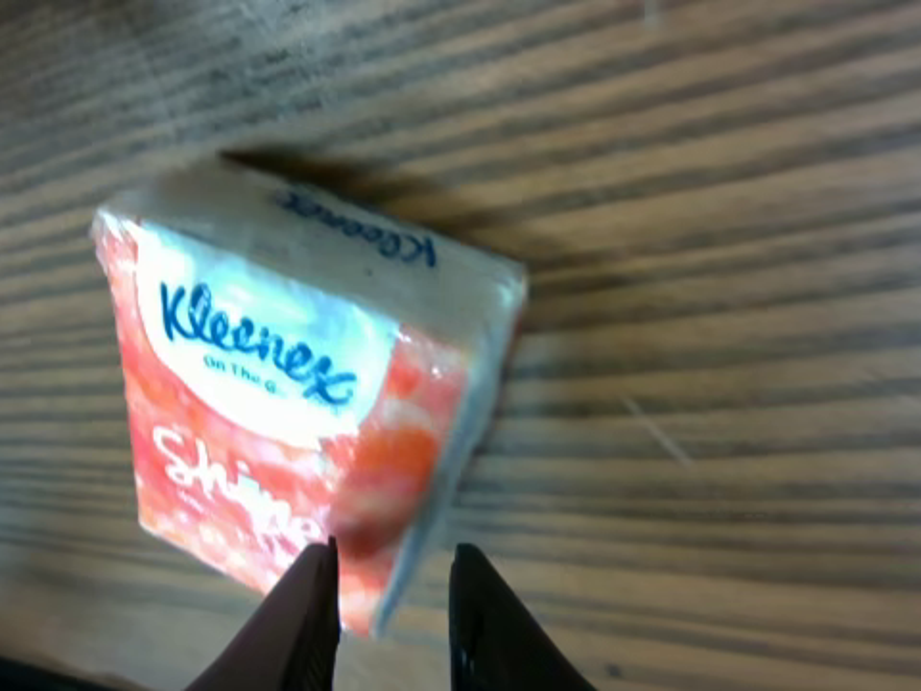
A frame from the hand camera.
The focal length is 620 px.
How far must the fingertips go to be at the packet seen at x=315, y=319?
The separation between the fingertips and the packet seen at x=315, y=319 measures 44 millimeters.
